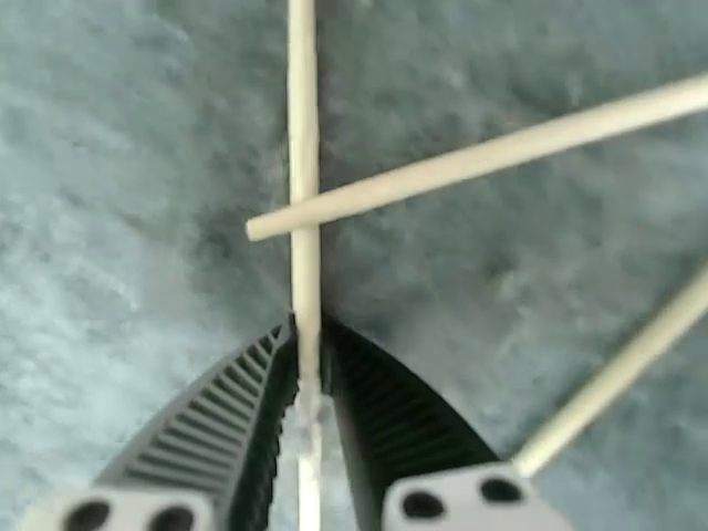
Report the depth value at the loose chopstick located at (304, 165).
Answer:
Depth: 10.3 cm.
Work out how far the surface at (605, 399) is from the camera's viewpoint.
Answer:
Close to 12.4 cm.
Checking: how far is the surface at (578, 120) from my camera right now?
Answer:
Maybe 9.5 cm.
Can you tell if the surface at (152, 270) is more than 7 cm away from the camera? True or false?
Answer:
True.
